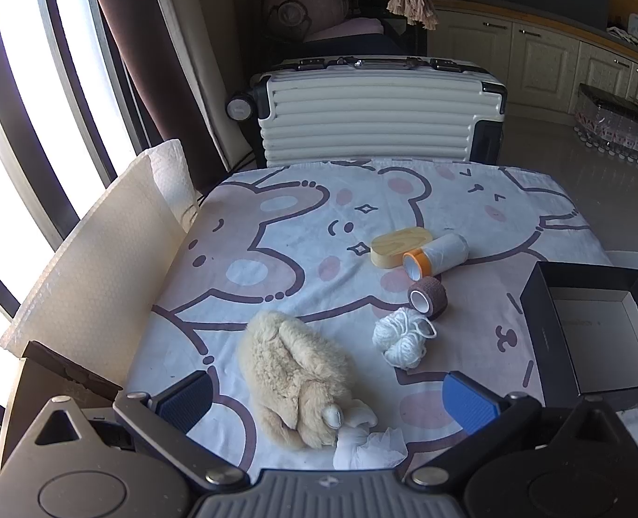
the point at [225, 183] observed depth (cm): 69
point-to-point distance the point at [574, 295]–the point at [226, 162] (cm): 68
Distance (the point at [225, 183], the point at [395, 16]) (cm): 92
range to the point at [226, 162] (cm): 70
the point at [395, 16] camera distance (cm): 101
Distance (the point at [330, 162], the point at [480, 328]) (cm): 44
